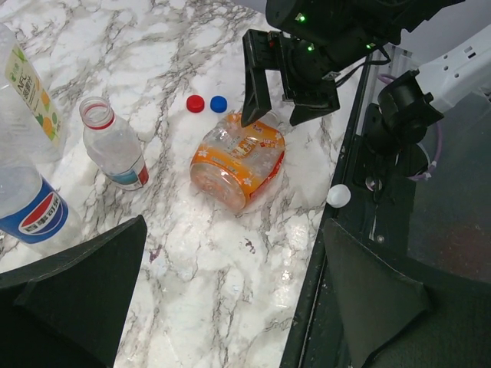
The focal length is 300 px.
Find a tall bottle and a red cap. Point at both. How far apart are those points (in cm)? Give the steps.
Tall bottle: at (111, 142), depth ≈ 32.9 cm
Red cap: at (195, 103), depth ≈ 52.7 cm
Difference across the image ≈ 11.3 cm
Depth difference = 52.7 - 32.9 = 19.8 cm
Straight-line distance = √(difference across the image² + depth difference²) = √(11.3² + 19.8²) = 22.8 cm
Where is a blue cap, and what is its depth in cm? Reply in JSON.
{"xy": [219, 103], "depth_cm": 53.5}
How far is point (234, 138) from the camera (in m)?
0.47
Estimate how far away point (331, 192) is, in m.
0.51
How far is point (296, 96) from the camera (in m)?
0.38
